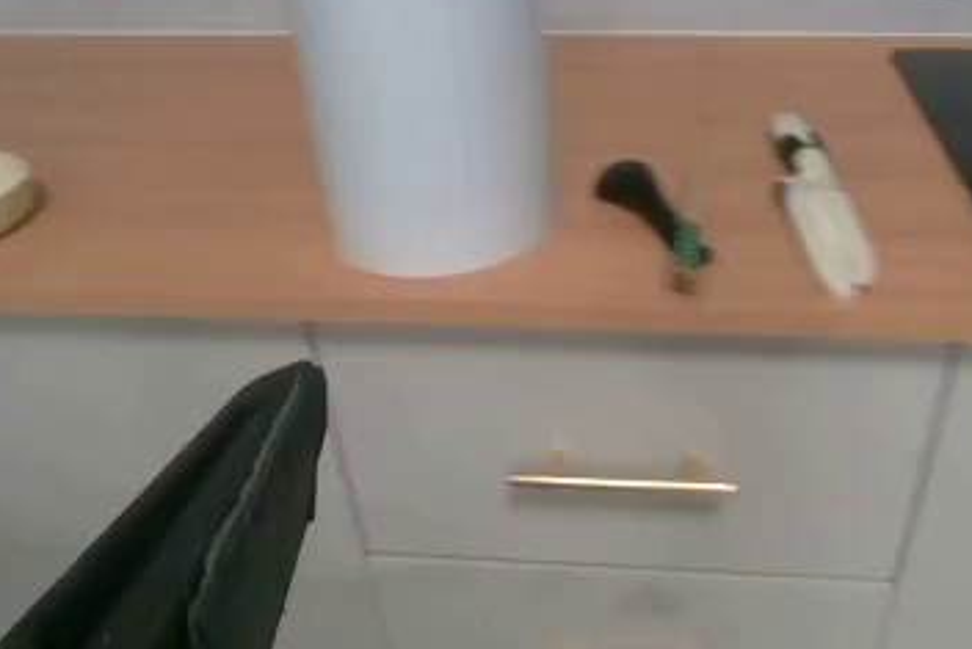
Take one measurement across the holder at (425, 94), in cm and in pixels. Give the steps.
True size ≈ 13.0 cm
Endpoints: (309, 103), (546, 85)
Apparent size = √((546 - 309)² + (103 - 85)²) = 238 px
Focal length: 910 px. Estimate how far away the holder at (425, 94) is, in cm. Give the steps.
Depth = focal length · true size / apparent size = 910 · 13.0 / 238 = 49.7 cm
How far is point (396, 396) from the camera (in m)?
0.583
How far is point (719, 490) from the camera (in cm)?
59.6
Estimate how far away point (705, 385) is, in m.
0.554
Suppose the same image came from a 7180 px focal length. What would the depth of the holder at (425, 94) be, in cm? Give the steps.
Depth = focal length · true size / apparent size = 7180 · 13.0 / 238 = 392.2 cm
